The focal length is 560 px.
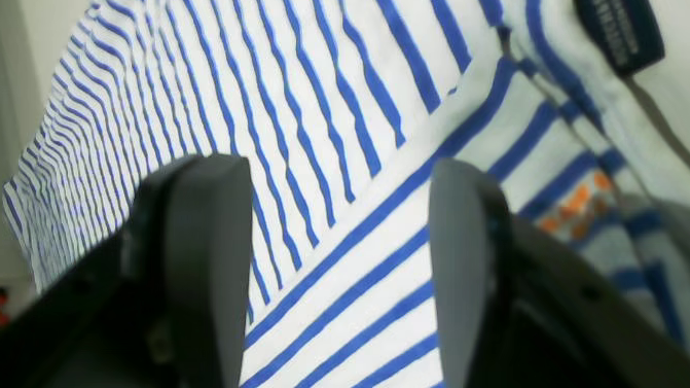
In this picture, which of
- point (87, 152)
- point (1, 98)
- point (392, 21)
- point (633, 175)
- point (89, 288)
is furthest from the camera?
point (1, 98)

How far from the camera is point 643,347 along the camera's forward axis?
67mm

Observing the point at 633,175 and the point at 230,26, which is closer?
the point at 633,175

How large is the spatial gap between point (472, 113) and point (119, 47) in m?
0.31

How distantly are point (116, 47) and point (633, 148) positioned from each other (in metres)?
0.37

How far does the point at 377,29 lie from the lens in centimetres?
22.0

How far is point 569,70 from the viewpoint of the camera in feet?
0.54

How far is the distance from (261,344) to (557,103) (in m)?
0.19

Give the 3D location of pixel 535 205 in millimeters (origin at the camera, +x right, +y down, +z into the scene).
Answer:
(57, 4, 170)

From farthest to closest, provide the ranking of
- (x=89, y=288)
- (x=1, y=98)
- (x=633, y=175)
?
(x=1, y=98)
(x=633, y=175)
(x=89, y=288)

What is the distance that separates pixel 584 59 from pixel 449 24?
0.164 feet

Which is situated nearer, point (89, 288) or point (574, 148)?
point (89, 288)

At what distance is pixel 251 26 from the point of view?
287mm

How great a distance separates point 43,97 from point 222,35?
0.34 m

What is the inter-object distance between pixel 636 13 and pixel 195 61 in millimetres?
239

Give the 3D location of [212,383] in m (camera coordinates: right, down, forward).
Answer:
(-0.023, 0.032, 0.093)

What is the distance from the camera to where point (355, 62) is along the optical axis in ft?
0.76

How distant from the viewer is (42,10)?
541 millimetres

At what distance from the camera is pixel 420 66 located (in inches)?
8.09

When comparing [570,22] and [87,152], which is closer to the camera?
[570,22]

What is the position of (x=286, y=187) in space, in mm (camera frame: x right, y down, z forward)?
(-28, -2, 274)

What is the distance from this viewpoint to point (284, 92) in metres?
0.27

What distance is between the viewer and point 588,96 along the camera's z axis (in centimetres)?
16.1
